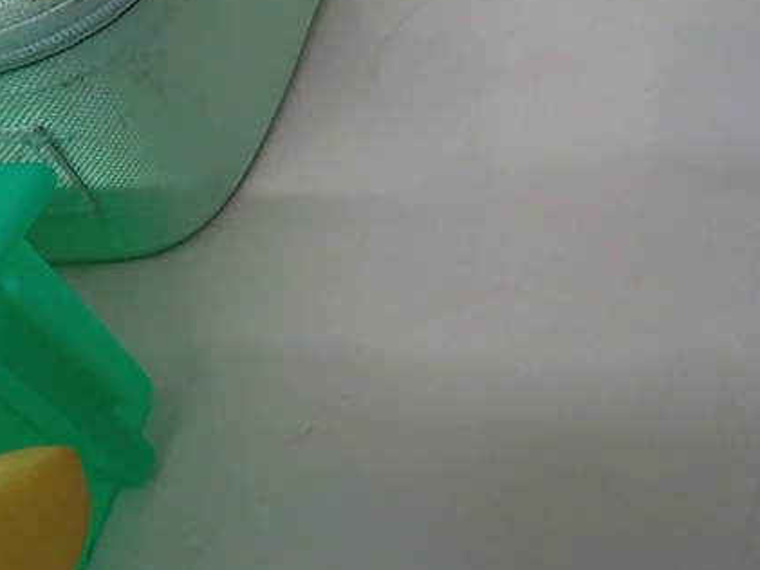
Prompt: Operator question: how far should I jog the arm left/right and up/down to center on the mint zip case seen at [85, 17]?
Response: Left: 3.4 in, then up: 1.6 in.

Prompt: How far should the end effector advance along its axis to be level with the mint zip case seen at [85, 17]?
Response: ~4.3 in.

